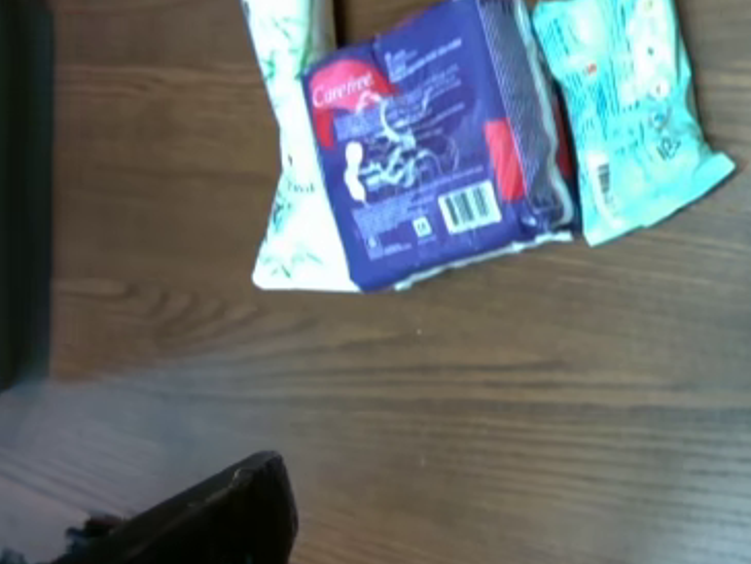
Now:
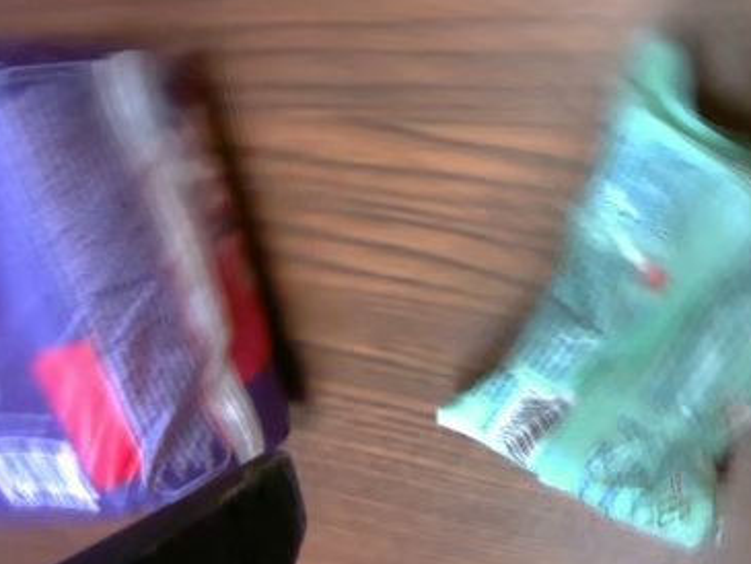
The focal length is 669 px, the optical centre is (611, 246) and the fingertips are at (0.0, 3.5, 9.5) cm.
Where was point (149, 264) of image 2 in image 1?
[533, 90]
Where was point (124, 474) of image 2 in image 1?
[516, 192]
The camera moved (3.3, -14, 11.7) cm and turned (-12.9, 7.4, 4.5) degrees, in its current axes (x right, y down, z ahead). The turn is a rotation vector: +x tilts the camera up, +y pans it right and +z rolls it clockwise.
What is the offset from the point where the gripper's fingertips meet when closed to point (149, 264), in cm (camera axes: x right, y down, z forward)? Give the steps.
In image 1: (533, 90)
Lens distortion: small
With the camera's turn undone = (533, 90) rotated by (12.9, -7.4, -4.5) degrees = (413, -76)
Disparity in y = -76 - 264 = -340 px
Pixels from centre = -76 - 246 = -322 px
Depth = (focal length * move down - pixels from centre * move ahead) / disparity = (669 * (-14) - (-322) * 11.7) / (-340) = (-9366 - (-3767.4)) / (-340) = -5598.6 / (-340) = 16.5 cm
Right of the camera = (x - centre x) * depth / focal length = (149 - 611) * 16.5 / 669 = -11.4 cm
Down from the camera = (y - centre y) * depth / focal length = (264 - 246) * 16.5 / 669 = 0.4 cm
Offset = (right, down, depth) - fingertips = (-11.4, 0.4, 16.5) - (0.0, 3.5, 9.5) = (-11.4, -3.1, 7.0) cm
Is that point where the fingertips would close? no
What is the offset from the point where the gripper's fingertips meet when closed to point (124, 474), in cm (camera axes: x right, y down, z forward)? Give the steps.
In image 1: (516, 192)
Lens distortion: small
With the camera's turn undone = (516, 192) rotated by (12.9, -7.4, -4.5) degrees = (409, 43)
Disparity in y = 43 - 474 = -431 px
Pixels from centre = 43 - 246 = -203 px
Depth = (focal length * move down - pixels from centre * move ahead) / disparity = (669 * (-14) - (-203) * 11.7) / (-431) = (-9366 - (-2375.1)) / (-431) = -6990.9 / (-431) = 16.2 cm
Right of the camera = (x - centre x) * depth / focal length = (124 - 611) * 16.2 / 669 = -11.8 cm
Down from the camera = (y - centre y) * depth / focal length = (474 - 246) * 16.2 / 669 = 5.5 cm
Offset = (right, down, depth) - fingertips = (-11.8, 5.5, 16.2) - (0.0, 3.5, 9.5) = (-11.8, 2.0, 6.7) cm
Is that point where the fingertips would close? no
